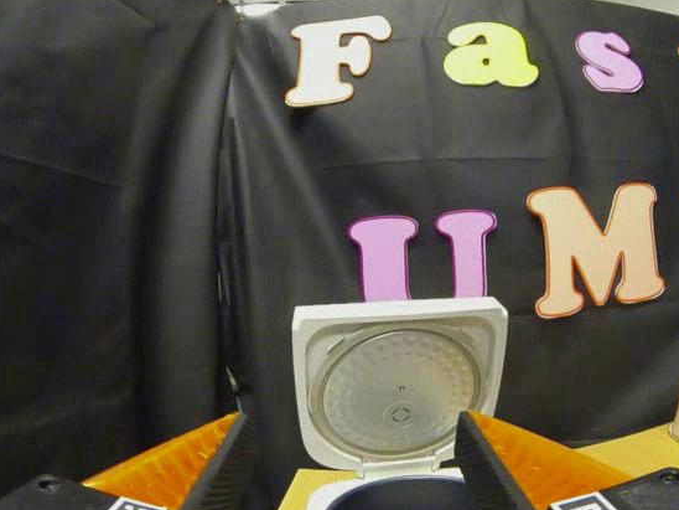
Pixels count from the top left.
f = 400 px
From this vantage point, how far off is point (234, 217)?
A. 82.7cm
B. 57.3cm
A
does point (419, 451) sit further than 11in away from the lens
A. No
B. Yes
B
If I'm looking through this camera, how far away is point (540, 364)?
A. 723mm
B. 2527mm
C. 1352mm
A
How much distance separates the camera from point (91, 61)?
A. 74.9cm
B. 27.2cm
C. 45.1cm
C
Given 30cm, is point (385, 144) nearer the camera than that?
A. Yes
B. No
B
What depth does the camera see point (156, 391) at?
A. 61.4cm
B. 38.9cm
A
